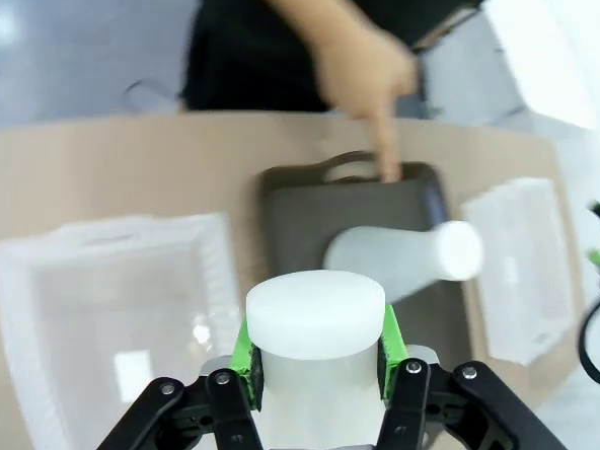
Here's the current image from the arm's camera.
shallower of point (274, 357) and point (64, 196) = Point (274, 357)
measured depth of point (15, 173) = 309 millimeters
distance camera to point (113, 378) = 314 millimeters
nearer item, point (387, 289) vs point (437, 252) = Point (437, 252)
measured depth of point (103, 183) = 350 millimeters
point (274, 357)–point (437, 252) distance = 217 millimeters
